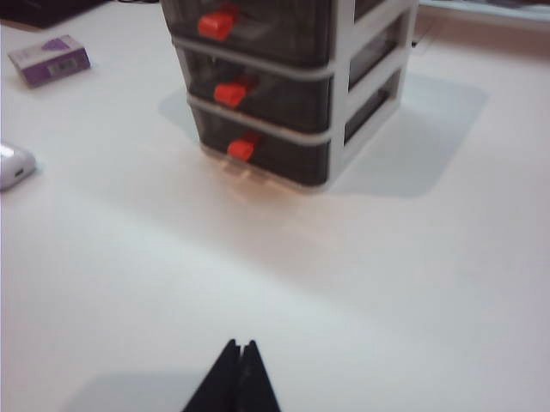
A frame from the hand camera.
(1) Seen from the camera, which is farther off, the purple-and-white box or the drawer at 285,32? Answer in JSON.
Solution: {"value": "purple-and-white box"}
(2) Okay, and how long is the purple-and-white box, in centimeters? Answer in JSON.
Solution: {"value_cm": 7.5}
